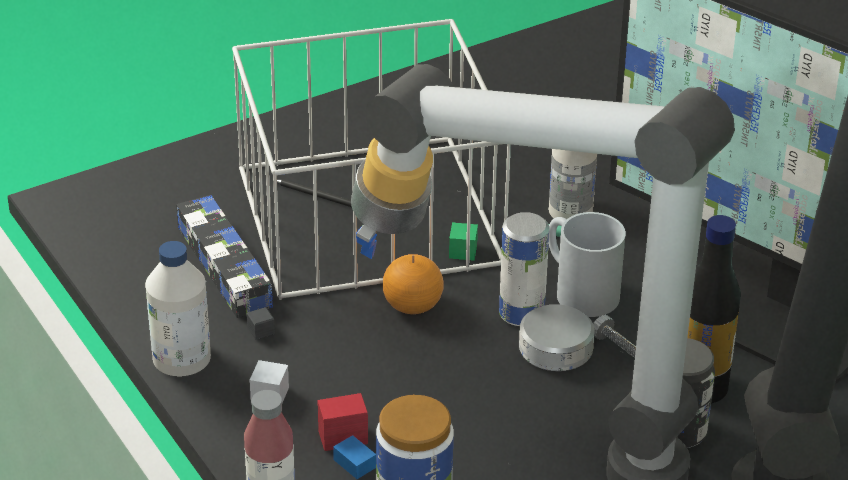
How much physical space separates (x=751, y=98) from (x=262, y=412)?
659 mm

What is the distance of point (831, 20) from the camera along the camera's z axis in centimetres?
292.8

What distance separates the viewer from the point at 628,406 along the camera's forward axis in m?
2.112

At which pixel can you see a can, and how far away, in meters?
[523,266], 2.334 meters

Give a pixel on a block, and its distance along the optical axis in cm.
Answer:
(342, 420), 220.9 cm

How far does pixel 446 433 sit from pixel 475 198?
574mm

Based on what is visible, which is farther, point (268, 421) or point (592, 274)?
point (592, 274)

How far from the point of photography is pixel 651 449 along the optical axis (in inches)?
83.56

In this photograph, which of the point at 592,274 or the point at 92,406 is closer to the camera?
the point at 92,406

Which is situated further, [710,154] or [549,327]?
[549,327]

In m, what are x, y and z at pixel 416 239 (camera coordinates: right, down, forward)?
(-0.009, -0.001, 2.523)

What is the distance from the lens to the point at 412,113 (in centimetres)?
205.9

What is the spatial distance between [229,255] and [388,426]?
453 millimetres

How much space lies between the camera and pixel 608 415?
7.477 feet

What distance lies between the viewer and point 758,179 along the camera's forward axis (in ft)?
7.652

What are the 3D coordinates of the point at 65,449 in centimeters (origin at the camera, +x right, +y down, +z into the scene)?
(-30.3, 17.7, 174.2)

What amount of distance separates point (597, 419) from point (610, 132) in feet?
1.464

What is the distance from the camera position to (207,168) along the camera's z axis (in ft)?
8.645

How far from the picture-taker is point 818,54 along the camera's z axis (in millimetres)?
2191
